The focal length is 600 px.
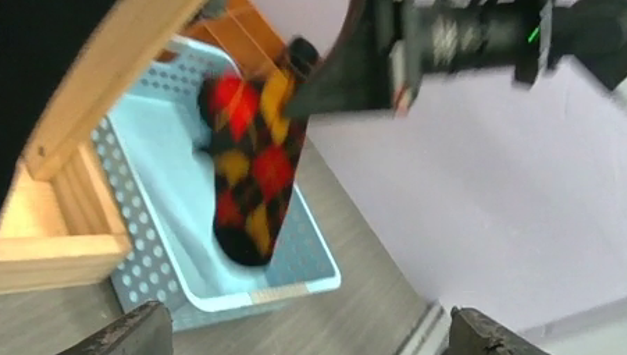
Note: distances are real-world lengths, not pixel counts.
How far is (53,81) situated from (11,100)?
16 millimetres

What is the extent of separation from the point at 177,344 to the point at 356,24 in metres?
0.297

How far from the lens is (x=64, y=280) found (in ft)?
1.455

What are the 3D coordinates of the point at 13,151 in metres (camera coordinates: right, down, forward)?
(-0.103, -0.009, 0.208)

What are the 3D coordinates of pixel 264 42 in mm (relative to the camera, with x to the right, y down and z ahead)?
(-70, -194, 900)

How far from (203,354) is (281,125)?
21.3cm

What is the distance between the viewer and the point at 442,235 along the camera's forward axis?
898mm

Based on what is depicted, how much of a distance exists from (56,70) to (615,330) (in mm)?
477

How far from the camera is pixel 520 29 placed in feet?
1.468

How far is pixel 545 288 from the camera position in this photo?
850mm

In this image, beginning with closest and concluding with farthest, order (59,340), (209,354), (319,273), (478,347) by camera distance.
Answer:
(478,347)
(59,340)
(209,354)
(319,273)

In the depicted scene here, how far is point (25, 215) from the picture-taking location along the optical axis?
1.517ft

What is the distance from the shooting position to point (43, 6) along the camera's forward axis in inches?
7.27

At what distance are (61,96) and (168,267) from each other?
0.154 meters

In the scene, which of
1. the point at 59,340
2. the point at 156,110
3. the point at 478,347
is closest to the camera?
the point at 478,347

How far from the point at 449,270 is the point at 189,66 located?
19.37 inches

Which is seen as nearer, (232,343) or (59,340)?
(59,340)

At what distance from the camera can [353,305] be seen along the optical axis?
74.1cm

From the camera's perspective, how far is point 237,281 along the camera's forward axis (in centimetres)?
60.0

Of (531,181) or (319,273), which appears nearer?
(319,273)

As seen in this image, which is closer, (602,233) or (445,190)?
(602,233)

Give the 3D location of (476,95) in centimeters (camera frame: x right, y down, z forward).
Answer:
(22.6, -11.2, 84.6)

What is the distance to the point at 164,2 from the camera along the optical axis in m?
0.404
